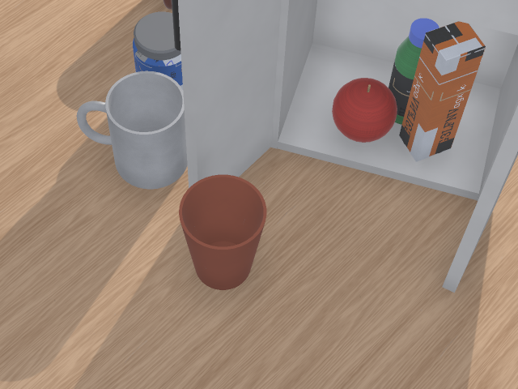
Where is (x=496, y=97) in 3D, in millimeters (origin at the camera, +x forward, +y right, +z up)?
(1127, 275, 112)

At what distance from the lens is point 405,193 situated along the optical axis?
1.069 metres

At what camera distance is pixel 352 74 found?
44.83 inches

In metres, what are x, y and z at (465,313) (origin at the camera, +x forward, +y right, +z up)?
(0.993, 0.211, -0.121)

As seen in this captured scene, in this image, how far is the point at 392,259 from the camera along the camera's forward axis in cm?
102.4

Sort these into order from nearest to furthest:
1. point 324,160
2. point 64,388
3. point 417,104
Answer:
point 64,388, point 417,104, point 324,160

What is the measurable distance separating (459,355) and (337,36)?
0.401m

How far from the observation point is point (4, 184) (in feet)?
3.476

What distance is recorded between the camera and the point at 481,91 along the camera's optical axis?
3.711 feet

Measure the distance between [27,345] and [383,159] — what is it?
428 millimetres

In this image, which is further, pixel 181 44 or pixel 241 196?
pixel 241 196

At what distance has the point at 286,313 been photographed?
987mm

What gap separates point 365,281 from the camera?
1009 mm

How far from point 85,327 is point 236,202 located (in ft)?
0.644

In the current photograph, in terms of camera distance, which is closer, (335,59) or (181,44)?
(181,44)

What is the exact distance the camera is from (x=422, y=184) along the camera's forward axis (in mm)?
1071

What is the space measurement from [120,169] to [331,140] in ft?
0.775
